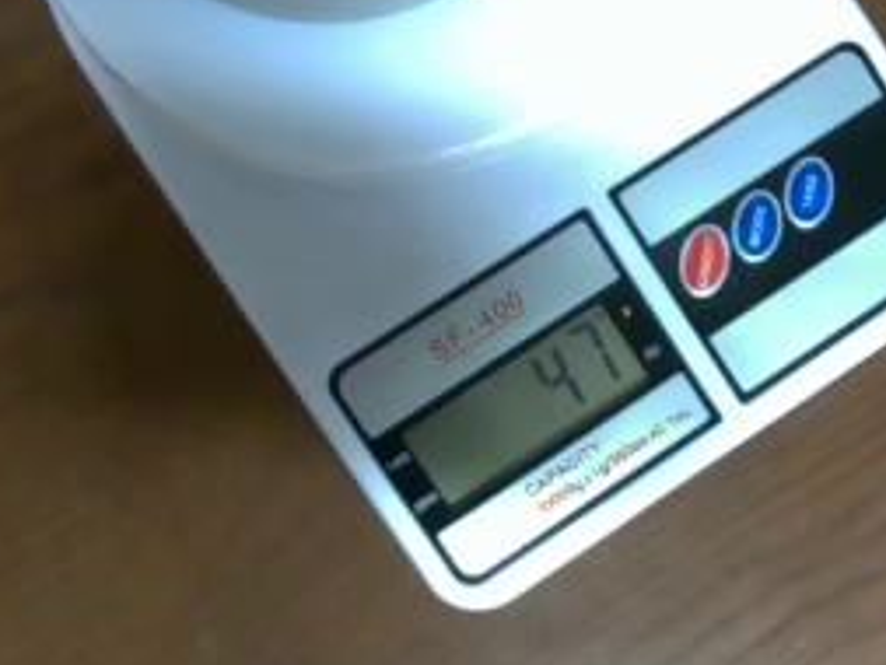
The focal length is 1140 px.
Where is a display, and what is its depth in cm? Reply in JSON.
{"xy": [562, 383], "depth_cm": 24.8}
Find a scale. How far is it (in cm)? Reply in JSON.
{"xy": [576, 204], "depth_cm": 24.8}
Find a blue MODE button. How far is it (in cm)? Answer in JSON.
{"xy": [810, 187], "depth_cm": 25.5}
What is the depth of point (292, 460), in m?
0.260
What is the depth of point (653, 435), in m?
0.250
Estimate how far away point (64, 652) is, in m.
0.252
